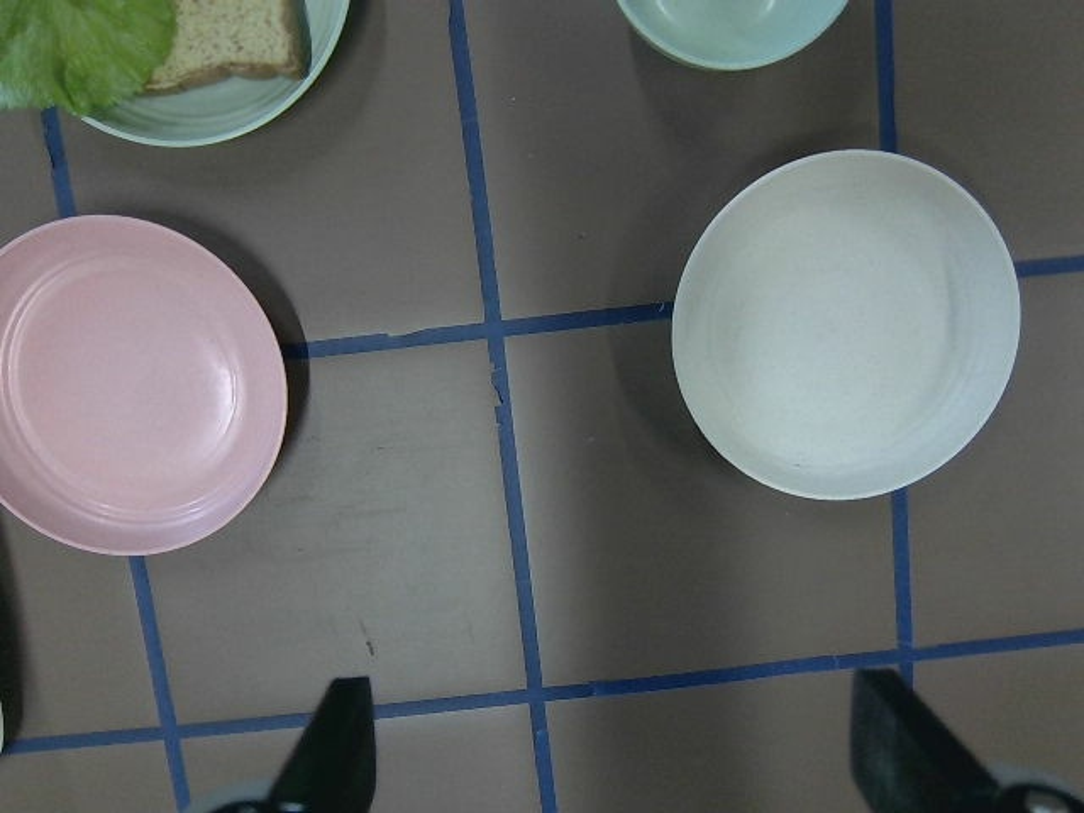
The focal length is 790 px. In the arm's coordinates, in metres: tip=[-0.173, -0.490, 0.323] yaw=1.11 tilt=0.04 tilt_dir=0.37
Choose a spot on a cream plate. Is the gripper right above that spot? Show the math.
Cream plate: at (847, 324)
Going straight down, the gripper lands at: (554, 428)
Offset right in the picture ≈ 0.176 m
Offset up in the picture ≈ 0.061 m
Picture right, in the arm's axes = (cos(yaw), sin(yaw)) = (cos(1.11), sin(1.11)) = (0.445, 0.896)
Picture up, in the arm's axes = (-sin(yaw), cos(yaw)) = (-0.896, 0.445)
Move = offset right × picture right + offset up × picture up = 0.176 × (0.445, 0.896) + 0.061 × (-0.896, 0.445) = (0.024, 0.185) m
Goal = tip + move = (-0.173, -0.490) + (0.024, 0.185) = (-0.149, -0.305) m
Distance to move = √(0.024² + 0.185²) = 0.187 m
Lined up (within 0.02 m)? 0.187 ≥ 0.02, so no
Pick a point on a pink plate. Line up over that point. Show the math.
Pink plate: at (138, 381)
Going straight down, the gripper lands at: (554, 428)
Offset right in the picture ≈ -0.253 m
Offset up in the picture ≈ 0.034 m
Picture right, in the arm's axes = (cos(yaw), sin(yaw)) = (cos(1.11), sin(1.11)) = (0.445, 0.896)
Picture up, in the arm's axes = (-sin(yaw), cos(yaw)) = (-0.896, 0.445)
Move = offset right × picture right + offset up × picture up = -0.253 × (0.445, 0.896) + 0.034 × (-0.896, 0.445) = (-0.143, -0.212) m
Goal = tip + move = (-0.173, -0.490) + (-0.143, -0.212) = (-0.316, -0.702) m
Distance to move = √((-0.143)² + (-0.212)²) = 0.256 m
Lined up before moving (within 0.02 m)? 0.256 ≥ 0.02, so no
